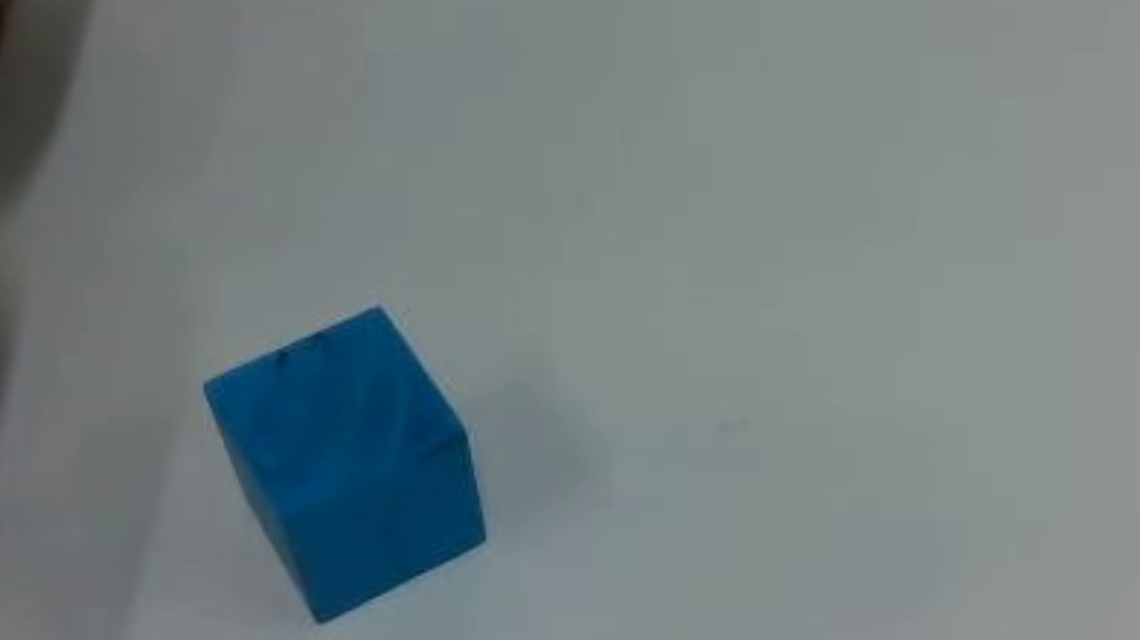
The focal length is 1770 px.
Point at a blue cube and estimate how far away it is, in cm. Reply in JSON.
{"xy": [350, 449], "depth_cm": 42.5}
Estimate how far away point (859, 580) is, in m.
0.456
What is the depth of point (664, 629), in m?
0.448
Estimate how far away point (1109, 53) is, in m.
0.583
